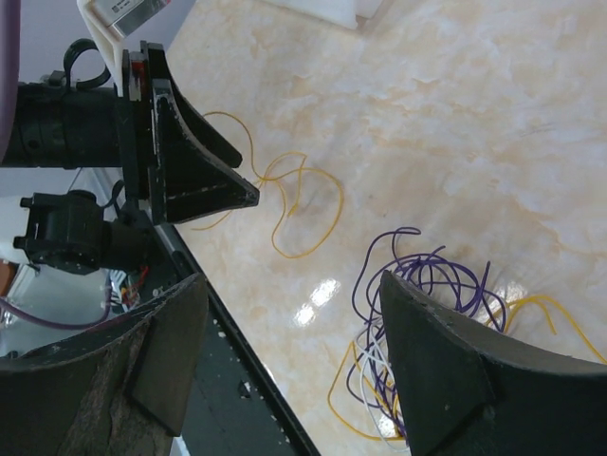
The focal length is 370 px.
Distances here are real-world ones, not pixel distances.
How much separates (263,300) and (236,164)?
0.142 metres

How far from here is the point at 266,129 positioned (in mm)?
442

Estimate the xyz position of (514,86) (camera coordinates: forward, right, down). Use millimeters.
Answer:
(289, 166, -113)

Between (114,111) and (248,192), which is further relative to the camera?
(248,192)

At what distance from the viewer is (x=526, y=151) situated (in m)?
0.275

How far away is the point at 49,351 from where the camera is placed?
0.074 m

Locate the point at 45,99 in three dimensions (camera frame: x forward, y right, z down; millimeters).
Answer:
(230, -161, -82)

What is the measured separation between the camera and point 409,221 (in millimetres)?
317

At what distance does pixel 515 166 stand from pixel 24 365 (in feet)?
1.006

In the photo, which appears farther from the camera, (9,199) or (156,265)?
(156,265)

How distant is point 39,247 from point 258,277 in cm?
23.5

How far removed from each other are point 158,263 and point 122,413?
44.8cm

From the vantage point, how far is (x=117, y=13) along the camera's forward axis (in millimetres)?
199

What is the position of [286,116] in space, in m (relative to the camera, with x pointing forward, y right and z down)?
(0.428, -0.019, -0.132)

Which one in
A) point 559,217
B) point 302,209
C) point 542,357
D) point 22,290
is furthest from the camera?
point 22,290

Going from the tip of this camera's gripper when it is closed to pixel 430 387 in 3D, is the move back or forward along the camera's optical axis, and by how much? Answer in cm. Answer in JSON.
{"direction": "back", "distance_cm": 5.6}

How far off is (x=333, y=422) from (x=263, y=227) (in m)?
0.206

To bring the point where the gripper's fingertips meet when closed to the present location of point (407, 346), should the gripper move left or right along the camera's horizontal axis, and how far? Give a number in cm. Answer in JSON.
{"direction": "right", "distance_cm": 3.5}

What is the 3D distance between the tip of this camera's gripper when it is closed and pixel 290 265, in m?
0.231

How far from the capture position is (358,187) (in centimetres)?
35.2

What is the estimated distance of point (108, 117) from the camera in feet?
0.788

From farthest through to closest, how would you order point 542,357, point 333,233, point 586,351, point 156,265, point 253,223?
1. point 156,265
2. point 253,223
3. point 333,233
4. point 586,351
5. point 542,357

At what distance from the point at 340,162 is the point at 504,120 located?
0.147m

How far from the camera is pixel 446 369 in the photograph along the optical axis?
83mm

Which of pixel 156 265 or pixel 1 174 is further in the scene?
pixel 1 174

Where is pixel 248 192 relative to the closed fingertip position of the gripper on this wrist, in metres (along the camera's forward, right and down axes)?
(0.149, -0.041, -0.051)

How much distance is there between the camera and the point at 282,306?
37.5 centimetres
